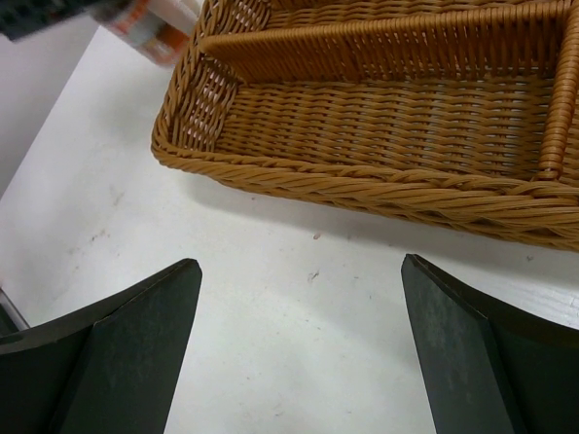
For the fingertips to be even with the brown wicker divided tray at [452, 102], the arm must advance 12cm.
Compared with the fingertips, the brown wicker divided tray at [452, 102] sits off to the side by 9cm right.
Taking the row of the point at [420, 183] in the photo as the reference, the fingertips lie below it.
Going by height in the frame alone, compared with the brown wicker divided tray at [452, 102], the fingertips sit lower.
